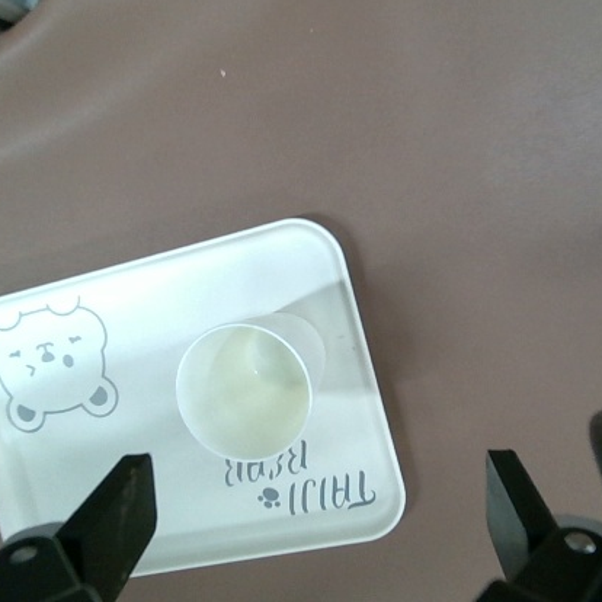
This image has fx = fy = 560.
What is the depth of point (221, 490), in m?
0.398
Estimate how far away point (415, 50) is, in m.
0.349
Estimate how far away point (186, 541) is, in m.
0.405
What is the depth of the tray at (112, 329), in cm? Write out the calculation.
Physical size ≈ 22.3 cm
Edge pixels: (133, 262), (213, 563)
Apparent size = √((213 - 133)² + (563 - 262)²) = 311 px
Distance from the camera = focal length × physical size / apparent size = 560 × 22.3 / 311 = 40.2 cm
